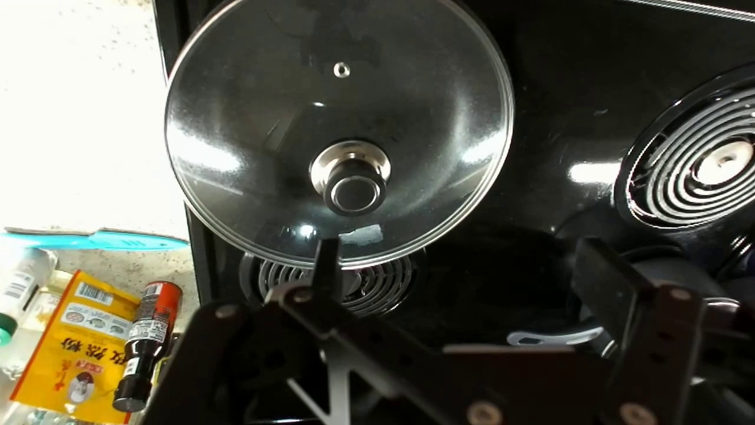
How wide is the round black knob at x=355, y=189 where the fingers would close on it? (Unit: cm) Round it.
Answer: Maybe 4 centimetres.
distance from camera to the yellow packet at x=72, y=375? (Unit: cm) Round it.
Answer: Somewhere near 48 centimetres.
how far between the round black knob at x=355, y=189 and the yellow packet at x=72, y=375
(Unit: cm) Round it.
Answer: Estimated: 42 centimetres.
